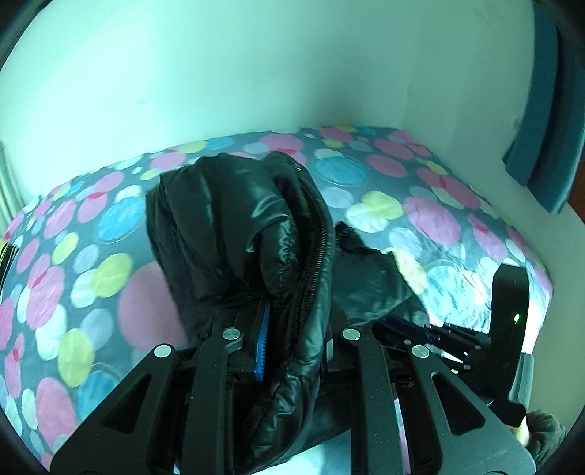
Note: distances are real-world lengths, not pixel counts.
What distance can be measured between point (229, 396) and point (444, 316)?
13.92 inches

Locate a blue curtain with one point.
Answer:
(545, 110)

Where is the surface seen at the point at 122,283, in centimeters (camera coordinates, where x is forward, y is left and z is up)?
(30.0, 29.5, -8.2)

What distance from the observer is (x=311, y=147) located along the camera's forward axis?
25.99 inches

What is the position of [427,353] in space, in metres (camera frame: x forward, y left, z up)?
(0.060, -0.046, -0.040)

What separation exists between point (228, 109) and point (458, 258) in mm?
783

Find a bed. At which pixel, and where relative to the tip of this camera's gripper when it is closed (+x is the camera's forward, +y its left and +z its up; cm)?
(421,190), offset (40.6, -34.8, 16.0)

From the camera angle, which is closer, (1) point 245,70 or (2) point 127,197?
(2) point 127,197

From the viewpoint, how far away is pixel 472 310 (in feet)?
0.94

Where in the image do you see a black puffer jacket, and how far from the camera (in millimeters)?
(238, 227), 109 millimeters

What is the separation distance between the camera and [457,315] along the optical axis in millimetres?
280

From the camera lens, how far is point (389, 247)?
15.17 inches

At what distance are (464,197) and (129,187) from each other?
984 mm

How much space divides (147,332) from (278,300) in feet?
0.91

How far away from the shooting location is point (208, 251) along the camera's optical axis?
12.0 centimetres

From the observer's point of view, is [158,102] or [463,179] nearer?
[158,102]

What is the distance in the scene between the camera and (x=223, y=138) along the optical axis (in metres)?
0.69

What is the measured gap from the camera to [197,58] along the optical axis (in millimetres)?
492

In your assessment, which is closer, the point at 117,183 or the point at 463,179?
the point at 117,183

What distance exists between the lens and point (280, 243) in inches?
4.07
